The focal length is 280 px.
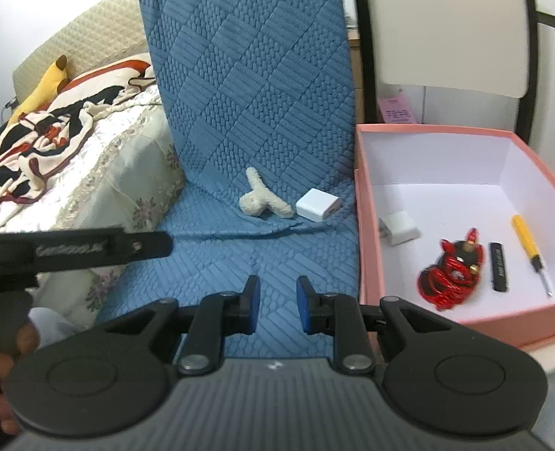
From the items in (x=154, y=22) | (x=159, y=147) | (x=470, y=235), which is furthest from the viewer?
(x=159, y=147)

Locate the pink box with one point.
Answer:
(362,246)

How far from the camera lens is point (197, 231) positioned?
1.430 feet

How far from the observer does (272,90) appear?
38.9 centimetres

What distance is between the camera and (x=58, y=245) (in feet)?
0.380

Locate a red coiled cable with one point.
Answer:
[452,272]

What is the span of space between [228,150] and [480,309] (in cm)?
45.6

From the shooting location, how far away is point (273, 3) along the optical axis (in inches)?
11.89

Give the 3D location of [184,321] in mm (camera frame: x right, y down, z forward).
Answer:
(-31, 32, 85)

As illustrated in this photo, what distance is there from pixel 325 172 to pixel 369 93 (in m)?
0.149

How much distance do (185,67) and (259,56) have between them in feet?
0.414

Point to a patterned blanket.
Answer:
[41,134]

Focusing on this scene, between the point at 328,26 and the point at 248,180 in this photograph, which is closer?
the point at 328,26

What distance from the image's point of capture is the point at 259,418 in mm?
41

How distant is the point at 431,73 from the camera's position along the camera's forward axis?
0.320 m

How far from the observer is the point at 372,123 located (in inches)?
15.56

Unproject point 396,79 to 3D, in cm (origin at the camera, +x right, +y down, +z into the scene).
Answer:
(17.6, -21.6, 34.1)

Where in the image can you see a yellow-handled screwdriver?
(528, 243)

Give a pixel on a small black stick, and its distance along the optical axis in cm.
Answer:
[498,267], 27.7 cm

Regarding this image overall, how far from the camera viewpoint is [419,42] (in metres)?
0.292

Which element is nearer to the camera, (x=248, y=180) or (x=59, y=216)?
(x=59, y=216)

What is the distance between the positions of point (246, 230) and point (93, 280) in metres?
0.247
